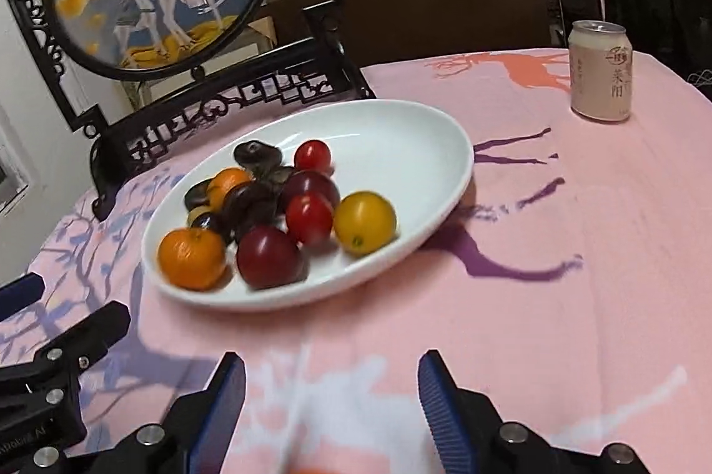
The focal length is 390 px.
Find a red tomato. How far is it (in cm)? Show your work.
Position in the image: (310, 214)
Endpoints: (309, 193), (309, 244)
Span in the image = 244 - 193 = 51 px
Physical span: about 3.0 cm
Depth = focal length * physical span / span in the image = 390 * 3.0 / 51 = 22.9 cm
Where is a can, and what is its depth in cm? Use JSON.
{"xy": [601, 53], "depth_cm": 23.4}
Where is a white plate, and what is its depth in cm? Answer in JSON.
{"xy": [407, 152], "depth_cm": 30.1}
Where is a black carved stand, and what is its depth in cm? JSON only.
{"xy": [310, 70], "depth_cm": 44.7}
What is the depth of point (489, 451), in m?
0.073
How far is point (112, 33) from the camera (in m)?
0.359
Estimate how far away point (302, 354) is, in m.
0.199
